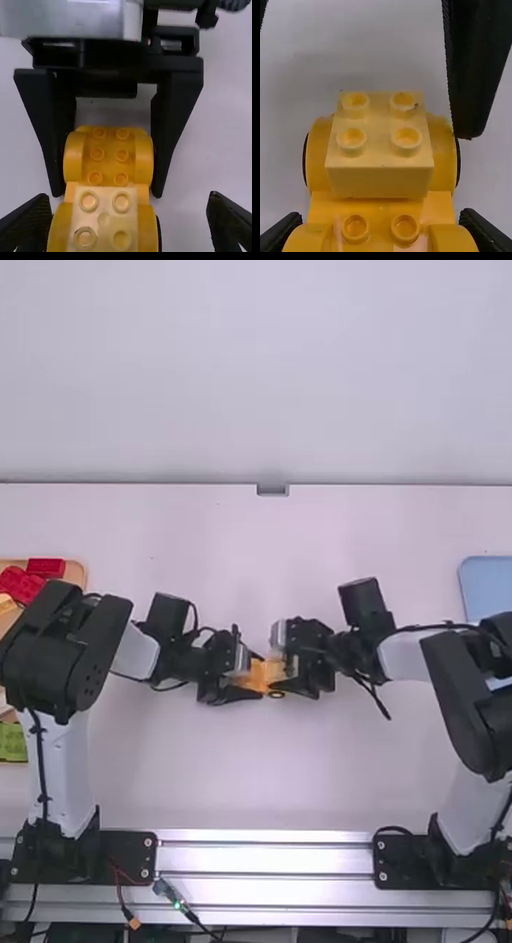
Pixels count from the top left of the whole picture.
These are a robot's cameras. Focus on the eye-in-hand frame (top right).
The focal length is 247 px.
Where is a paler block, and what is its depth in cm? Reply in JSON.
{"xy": [379, 180], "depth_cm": 7.8}
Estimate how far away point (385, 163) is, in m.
0.074
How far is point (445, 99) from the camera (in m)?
0.150
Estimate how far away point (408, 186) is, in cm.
8.0
